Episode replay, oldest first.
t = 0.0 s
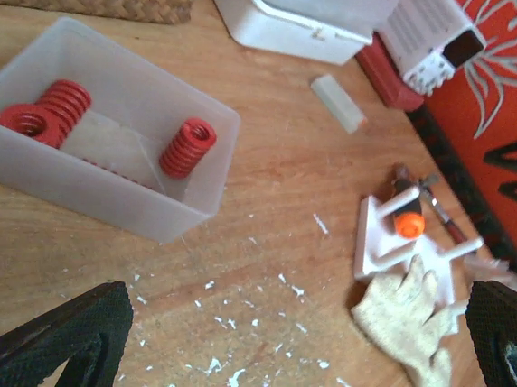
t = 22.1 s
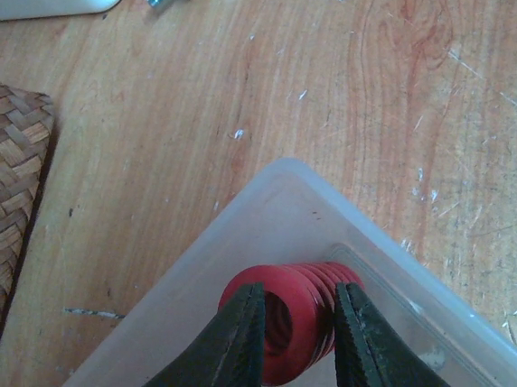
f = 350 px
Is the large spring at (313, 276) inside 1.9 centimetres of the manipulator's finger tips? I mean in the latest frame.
yes
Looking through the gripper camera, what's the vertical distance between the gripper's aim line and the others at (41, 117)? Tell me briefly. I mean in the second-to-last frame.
1.1 centimetres up in the wrist view.
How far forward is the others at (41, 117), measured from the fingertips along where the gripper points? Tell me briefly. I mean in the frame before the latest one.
That'd be 13.5 centimetres.
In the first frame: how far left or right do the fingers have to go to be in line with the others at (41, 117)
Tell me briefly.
Roughly 15.8 centimetres left for the others at (41, 117).
